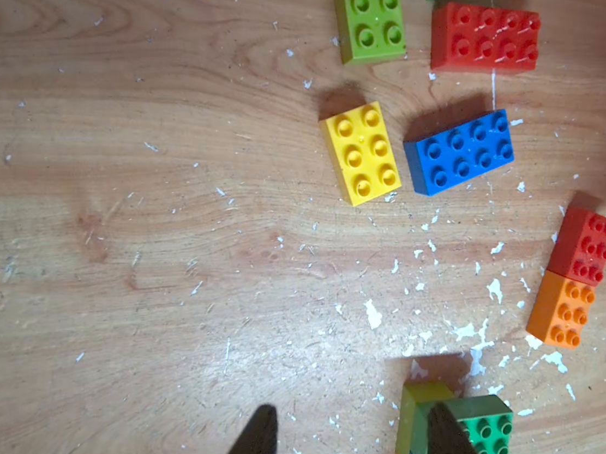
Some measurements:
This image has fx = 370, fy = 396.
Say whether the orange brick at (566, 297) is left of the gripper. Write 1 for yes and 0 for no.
0
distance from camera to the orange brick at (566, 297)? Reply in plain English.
The depth of the orange brick at (566, 297) is 26.8 cm.
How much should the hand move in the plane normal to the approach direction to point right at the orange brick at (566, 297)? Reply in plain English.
To line the gripper up with the orange brick at (566, 297) in its own frame, it should move 15.6 cm to the right and 8.2 cm down.
